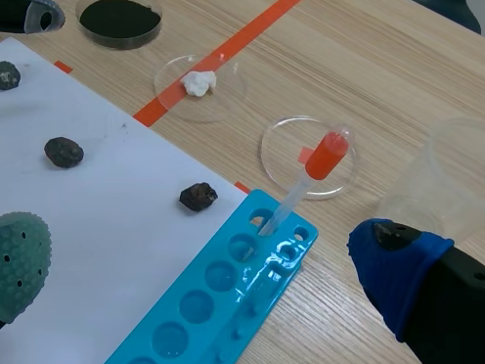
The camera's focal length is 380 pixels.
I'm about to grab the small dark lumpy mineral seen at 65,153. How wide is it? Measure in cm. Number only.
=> 2.7
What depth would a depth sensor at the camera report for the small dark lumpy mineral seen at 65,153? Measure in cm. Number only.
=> 30.3
